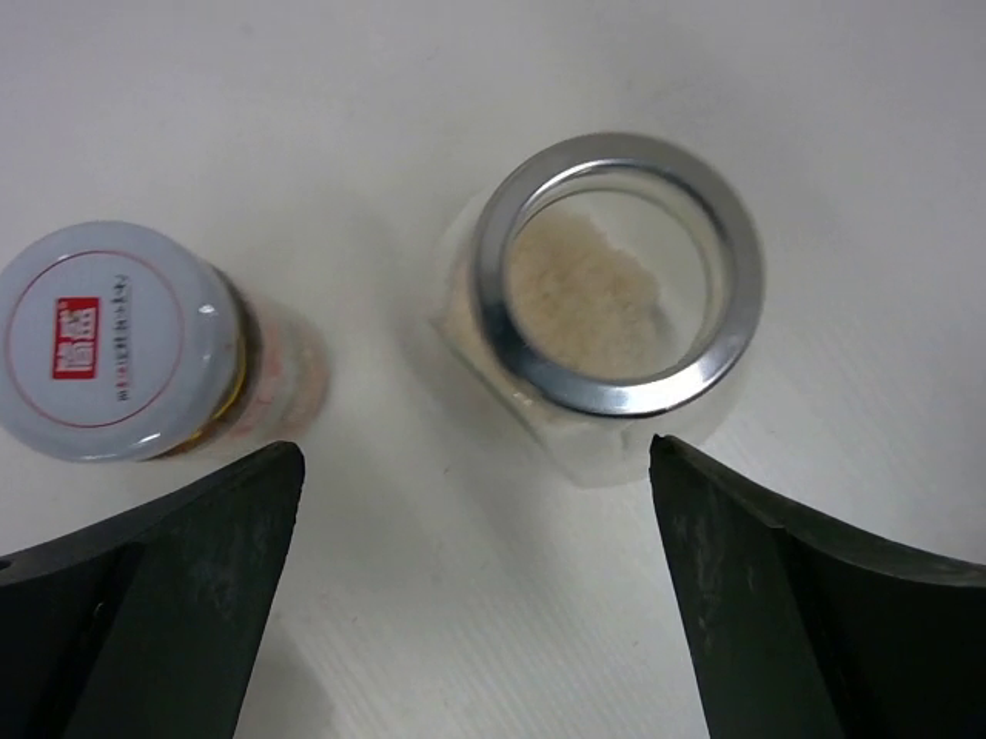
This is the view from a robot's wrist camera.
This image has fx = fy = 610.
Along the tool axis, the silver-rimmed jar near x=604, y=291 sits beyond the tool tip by 10 centimeters.
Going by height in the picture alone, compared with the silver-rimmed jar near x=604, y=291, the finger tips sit lower.
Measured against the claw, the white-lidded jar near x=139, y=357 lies left.
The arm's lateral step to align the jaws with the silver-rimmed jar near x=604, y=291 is 5 centimeters to the right.
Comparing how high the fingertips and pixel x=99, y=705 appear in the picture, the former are higher.
